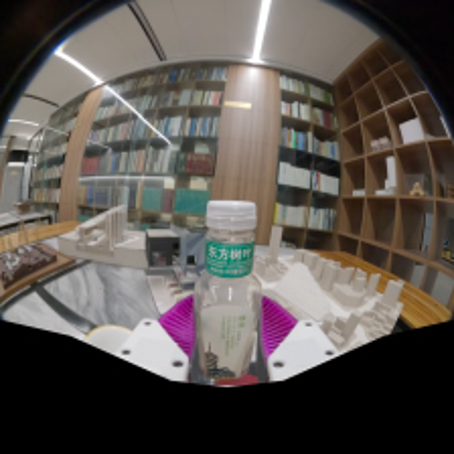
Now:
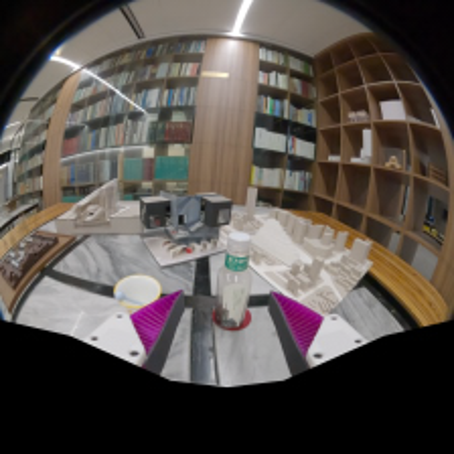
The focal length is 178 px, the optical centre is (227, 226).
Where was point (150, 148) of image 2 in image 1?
[172, 180]
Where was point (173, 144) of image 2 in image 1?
[195, 178]
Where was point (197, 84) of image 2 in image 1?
[220, 114]
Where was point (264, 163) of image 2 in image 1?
[288, 200]
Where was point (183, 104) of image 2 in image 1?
[205, 135]
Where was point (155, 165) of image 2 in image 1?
[175, 197]
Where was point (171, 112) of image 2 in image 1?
[193, 143]
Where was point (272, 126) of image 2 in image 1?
[296, 161]
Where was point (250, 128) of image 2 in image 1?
[274, 163]
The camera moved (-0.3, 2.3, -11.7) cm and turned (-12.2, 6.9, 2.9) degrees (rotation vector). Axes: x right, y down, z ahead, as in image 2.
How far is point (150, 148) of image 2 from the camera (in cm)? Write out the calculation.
Same point in image 1: (172, 180)
Lens distortion: too large to triangulate
Depth ≈ 195.6 cm
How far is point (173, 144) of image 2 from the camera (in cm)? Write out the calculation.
Same point in image 1: (195, 178)
Lens distortion: too large to triangulate
Depth ≈ 199.7 cm
